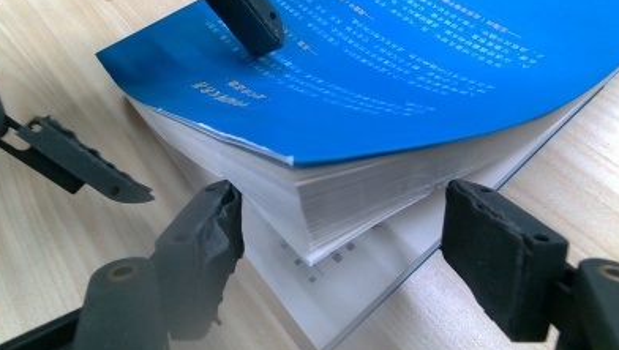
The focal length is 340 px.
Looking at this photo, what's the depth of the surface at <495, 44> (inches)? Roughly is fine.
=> 6
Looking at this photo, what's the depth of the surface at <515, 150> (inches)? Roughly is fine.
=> 6
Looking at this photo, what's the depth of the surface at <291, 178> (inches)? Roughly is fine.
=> 4
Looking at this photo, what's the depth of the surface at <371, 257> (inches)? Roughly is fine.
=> 6
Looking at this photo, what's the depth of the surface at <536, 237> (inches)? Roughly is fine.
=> 3
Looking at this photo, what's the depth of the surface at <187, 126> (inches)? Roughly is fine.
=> 4
